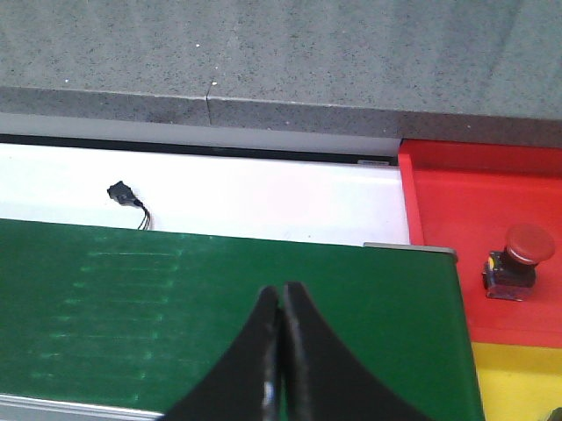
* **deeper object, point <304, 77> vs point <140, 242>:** Point <304, 77>
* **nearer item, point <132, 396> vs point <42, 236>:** Point <132, 396>
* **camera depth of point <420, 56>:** 52 centimeters
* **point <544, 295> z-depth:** 41 centimeters
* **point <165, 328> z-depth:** 33 centimeters
